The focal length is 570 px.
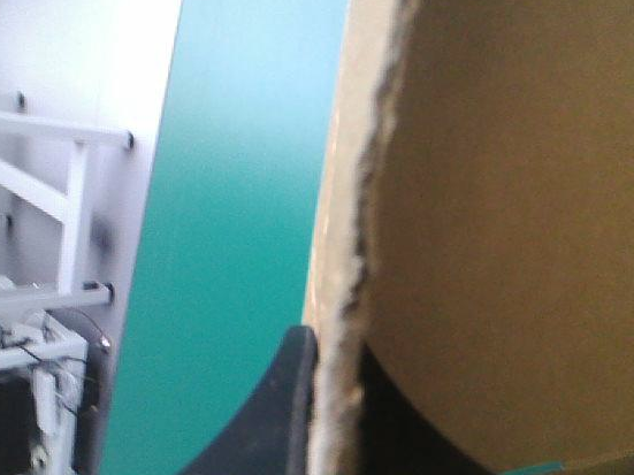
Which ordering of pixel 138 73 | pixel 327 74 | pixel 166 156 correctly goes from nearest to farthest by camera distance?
1. pixel 327 74
2. pixel 166 156
3. pixel 138 73

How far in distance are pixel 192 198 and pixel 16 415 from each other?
2010mm

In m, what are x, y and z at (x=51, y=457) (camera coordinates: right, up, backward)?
(-0.984, -0.814, -2.162)

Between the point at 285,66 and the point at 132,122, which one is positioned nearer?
the point at 285,66

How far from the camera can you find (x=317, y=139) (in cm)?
39.8

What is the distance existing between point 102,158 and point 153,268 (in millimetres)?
1891

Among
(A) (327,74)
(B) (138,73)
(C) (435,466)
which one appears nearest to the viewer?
(C) (435,466)

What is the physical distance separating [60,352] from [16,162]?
1068 mm

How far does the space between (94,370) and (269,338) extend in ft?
6.70

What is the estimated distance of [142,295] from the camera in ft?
1.82

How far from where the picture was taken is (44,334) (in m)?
2.17

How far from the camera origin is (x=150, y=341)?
0.55m

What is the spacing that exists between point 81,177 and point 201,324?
5.921ft

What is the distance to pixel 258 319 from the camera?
442 mm

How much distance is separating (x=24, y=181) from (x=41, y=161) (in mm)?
133

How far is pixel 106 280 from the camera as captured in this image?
7.466ft

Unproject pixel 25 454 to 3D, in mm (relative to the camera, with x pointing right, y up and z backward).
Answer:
(-1076, -804, -2157)

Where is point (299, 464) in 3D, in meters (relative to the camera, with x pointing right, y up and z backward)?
(-0.002, -0.028, -0.071)

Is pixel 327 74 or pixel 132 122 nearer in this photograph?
pixel 327 74

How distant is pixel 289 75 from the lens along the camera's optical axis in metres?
0.41

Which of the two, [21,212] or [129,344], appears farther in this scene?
[21,212]

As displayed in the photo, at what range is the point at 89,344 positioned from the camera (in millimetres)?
2261

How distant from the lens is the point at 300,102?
40.8 cm
